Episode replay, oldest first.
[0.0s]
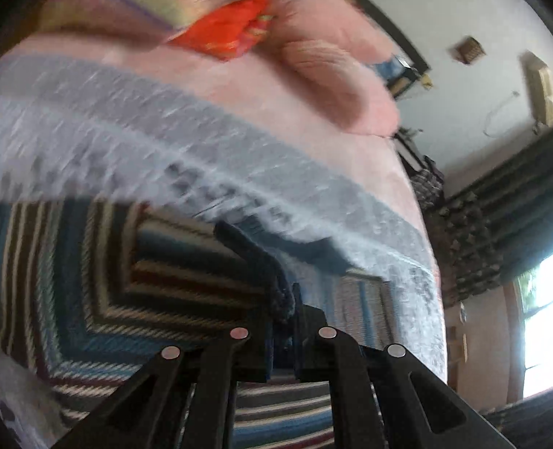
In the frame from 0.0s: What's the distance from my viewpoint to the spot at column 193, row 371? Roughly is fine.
59 millimetres
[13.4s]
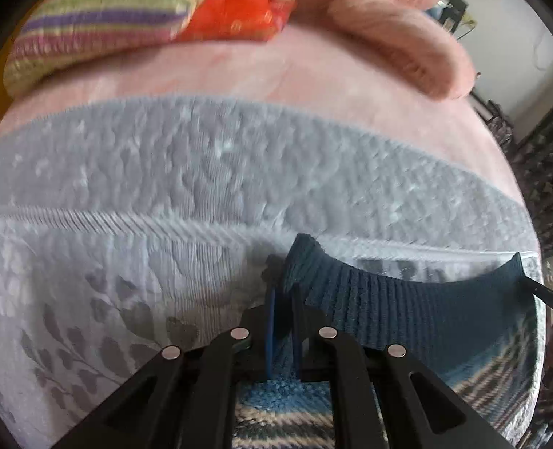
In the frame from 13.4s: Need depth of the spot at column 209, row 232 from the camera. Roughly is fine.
152 millimetres
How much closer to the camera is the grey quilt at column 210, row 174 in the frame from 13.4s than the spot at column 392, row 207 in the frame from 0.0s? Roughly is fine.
468 millimetres
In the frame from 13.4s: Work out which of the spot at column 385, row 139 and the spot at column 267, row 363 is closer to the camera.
the spot at column 267, row 363
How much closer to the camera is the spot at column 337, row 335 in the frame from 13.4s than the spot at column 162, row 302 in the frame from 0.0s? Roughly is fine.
115 millimetres
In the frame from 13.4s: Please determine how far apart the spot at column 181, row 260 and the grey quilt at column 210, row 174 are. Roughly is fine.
72 millimetres
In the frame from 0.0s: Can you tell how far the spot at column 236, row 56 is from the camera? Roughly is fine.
488 millimetres
